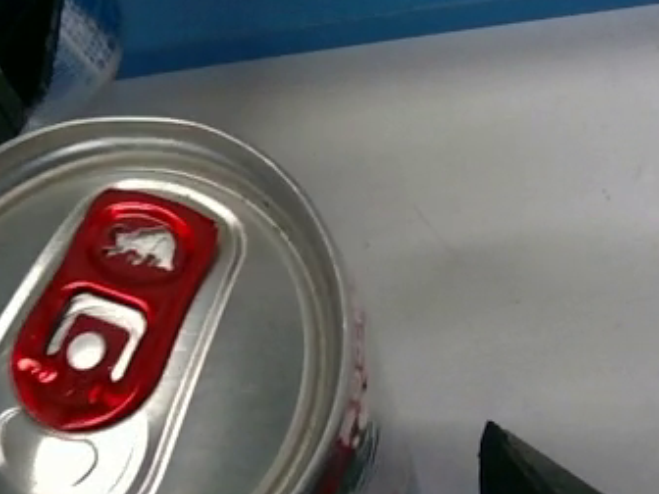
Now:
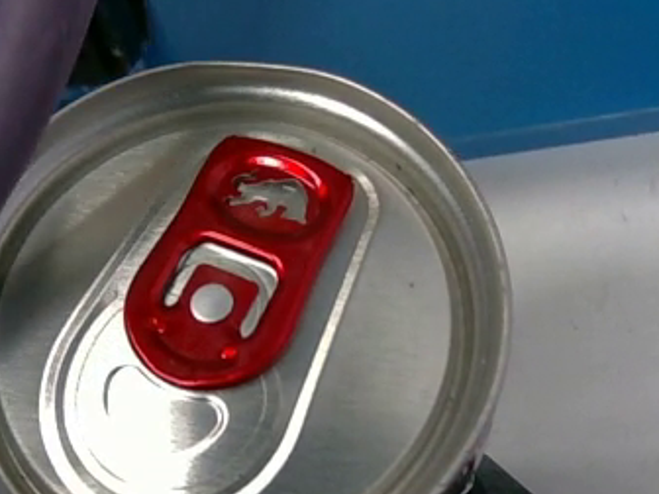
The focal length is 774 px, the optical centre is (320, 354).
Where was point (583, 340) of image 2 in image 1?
[615, 211]
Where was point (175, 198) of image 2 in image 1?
moved
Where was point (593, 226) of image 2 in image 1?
[632, 94]
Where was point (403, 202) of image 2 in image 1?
moved
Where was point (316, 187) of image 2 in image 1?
moved
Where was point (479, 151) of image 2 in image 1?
[512, 13]
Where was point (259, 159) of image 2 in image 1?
moved
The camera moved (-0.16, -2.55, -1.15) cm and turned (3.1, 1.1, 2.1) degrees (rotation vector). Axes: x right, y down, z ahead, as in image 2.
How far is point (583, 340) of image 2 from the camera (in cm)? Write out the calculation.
Same point in image 1: (615, 211)
Lens distortion: small
With the camera's turn undone = (615, 211) rotated by (-3.1, -1.1, -2.1) degrees = (591, 245)
Parallax in y = 245 - 340 = -95 px
Pixels from centre = 245 - 354 = -109 px
Depth = (focal length * move down - pixels from centre * move ahead) / parallax = (774 * (-2.55) - (-109) * (-1.15)) / (-95) = (-1973.7 - 125.35) / (-95) = -2099.05 / (-95) = 22.1 cm
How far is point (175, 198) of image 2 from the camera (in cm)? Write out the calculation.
Same point in image 1: it moved, so can't triangulate
Estimated depth ≈ 9.0 cm
